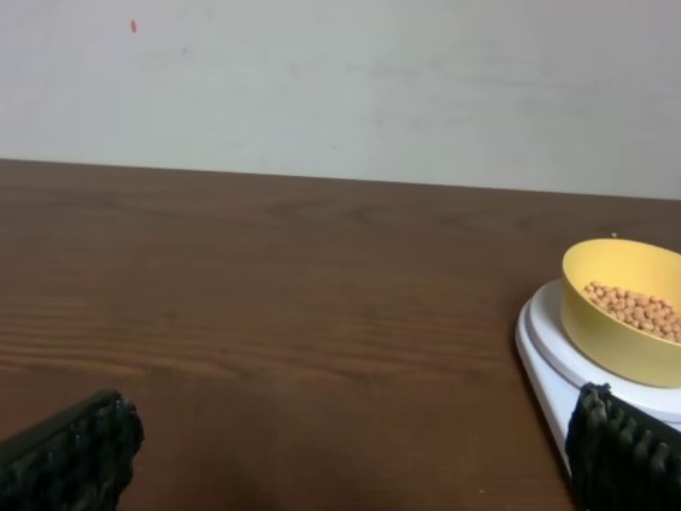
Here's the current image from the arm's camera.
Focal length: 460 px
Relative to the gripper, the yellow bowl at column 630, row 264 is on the right.
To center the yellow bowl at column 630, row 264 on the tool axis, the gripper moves 20.9 centimeters to the right and 8.8 centimeters down.
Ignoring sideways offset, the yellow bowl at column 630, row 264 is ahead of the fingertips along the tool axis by 24.1 centimeters.
